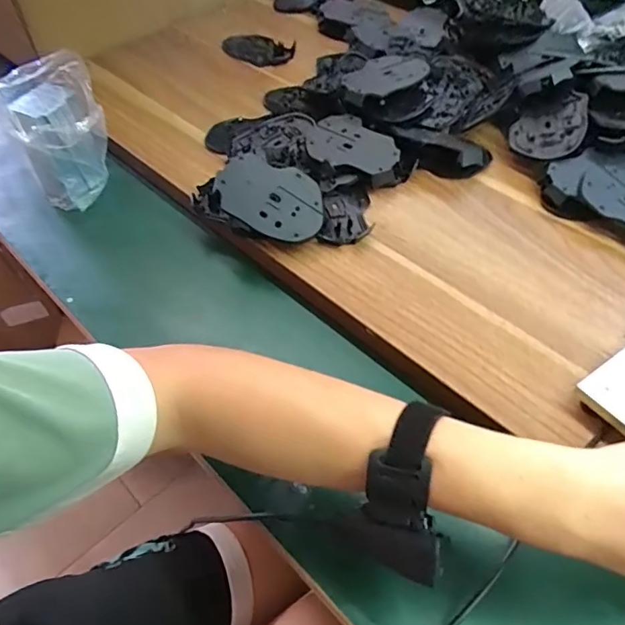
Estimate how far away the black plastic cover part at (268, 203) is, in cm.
50.9
